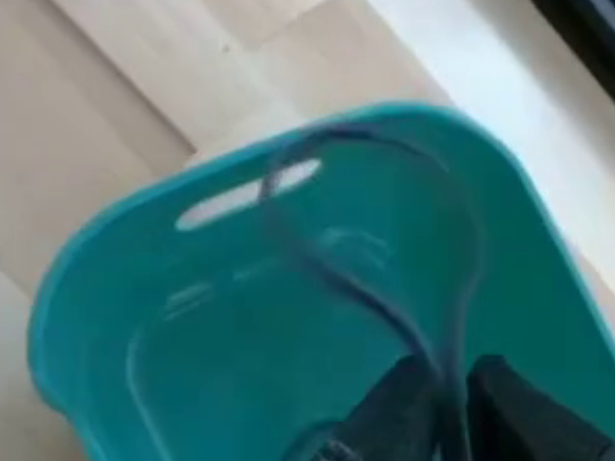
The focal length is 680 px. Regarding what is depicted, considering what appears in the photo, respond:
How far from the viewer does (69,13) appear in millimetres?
194

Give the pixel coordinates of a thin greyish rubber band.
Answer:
(356,219)

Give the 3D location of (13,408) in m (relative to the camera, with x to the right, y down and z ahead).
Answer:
(-0.068, 0.042, 0.166)

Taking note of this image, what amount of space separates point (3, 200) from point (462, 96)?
136mm

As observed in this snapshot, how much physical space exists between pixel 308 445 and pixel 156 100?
0.102 meters

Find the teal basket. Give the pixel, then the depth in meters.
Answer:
[129, 356], 0.171 meters

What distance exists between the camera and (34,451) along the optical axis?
0.540 ft

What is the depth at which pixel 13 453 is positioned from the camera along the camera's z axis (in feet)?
0.537

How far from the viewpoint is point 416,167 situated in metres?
0.158

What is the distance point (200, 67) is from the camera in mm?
199

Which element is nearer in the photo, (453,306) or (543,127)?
(453,306)

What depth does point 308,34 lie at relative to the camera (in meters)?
0.210

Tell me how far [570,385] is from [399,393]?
0.091 metres

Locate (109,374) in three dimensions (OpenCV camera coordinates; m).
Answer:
(-0.047, 0.035, 0.167)

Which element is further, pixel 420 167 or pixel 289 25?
pixel 289 25

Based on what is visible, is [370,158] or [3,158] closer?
[370,158]

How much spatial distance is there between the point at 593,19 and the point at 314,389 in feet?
0.508

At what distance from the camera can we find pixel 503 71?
8.80 inches

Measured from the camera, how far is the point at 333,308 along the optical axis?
185 millimetres
